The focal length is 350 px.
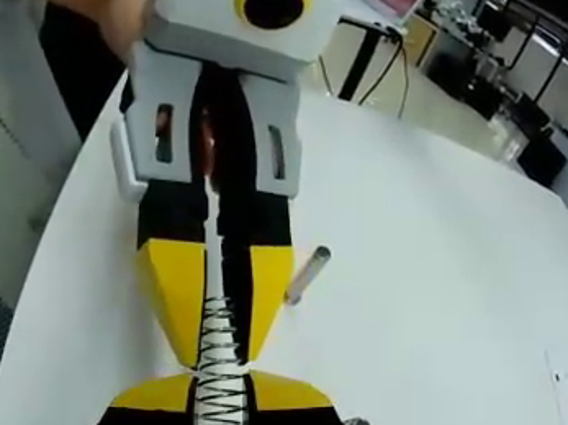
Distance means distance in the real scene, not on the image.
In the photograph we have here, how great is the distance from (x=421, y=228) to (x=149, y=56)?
0.361m

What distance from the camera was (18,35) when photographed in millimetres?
193

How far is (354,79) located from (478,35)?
4.963m

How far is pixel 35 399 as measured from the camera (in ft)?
0.456

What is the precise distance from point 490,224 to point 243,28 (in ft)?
1.699

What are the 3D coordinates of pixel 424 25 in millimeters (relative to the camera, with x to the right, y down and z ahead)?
(2182, -2666, 4233)

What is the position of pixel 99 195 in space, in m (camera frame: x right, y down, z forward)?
(-0.153, -0.016, 0.260)

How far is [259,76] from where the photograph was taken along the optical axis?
0.155 metres

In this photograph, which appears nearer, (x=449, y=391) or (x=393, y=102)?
(x=449, y=391)

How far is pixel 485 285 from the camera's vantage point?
14.83 inches

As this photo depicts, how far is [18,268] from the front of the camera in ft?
0.672

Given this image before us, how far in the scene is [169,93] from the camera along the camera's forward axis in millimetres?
127

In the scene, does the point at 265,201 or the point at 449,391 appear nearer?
the point at 265,201

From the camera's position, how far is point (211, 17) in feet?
0.373

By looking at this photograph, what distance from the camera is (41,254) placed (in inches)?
8.02

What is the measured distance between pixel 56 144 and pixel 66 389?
0.713 ft

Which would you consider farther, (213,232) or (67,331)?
(213,232)
